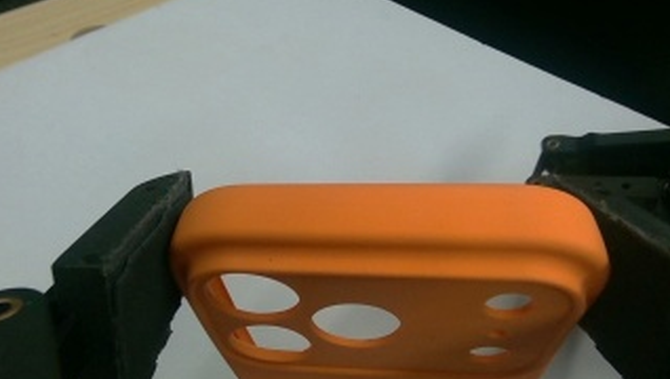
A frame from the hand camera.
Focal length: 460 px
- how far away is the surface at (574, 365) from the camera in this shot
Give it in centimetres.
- 25.3 cm.
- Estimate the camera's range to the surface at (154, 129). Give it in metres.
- 0.299 m.
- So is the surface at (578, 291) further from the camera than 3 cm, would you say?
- Yes.
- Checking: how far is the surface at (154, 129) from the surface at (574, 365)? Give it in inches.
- 11.3 in.
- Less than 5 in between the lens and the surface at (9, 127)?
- No.
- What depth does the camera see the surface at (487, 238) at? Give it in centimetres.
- 7.0 cm.
